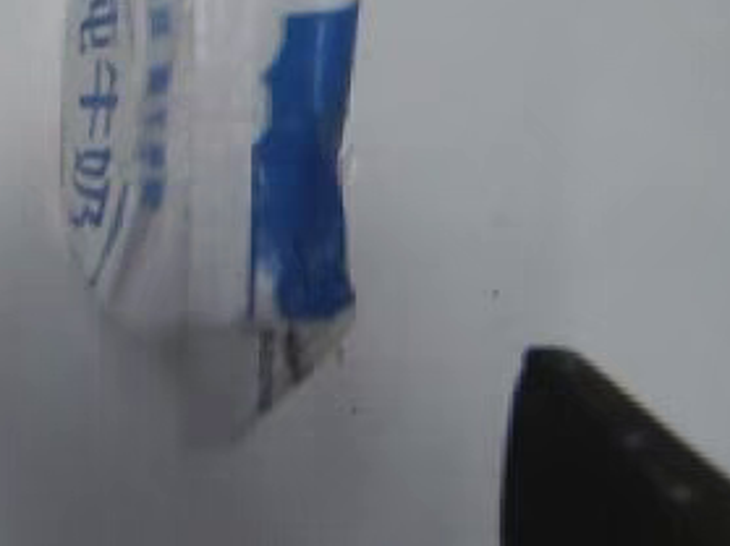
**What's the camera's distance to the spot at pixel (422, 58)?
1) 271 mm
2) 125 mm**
1)

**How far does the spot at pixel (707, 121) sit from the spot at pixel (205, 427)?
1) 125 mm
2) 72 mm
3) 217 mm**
1)

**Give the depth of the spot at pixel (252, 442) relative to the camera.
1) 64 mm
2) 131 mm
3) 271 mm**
3)

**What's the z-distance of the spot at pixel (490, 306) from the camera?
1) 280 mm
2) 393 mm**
1)

